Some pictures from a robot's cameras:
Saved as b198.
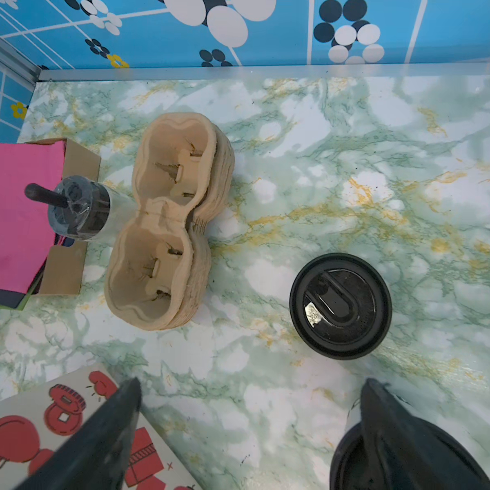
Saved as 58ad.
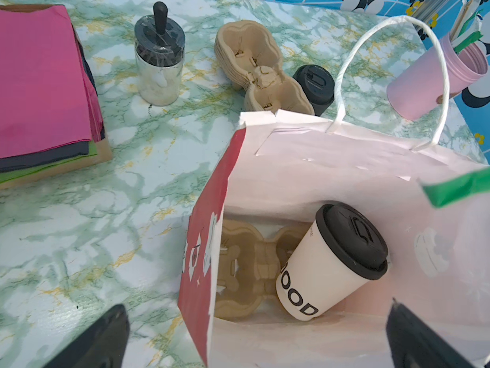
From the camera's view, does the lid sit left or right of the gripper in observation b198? right
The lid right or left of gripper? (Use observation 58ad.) right
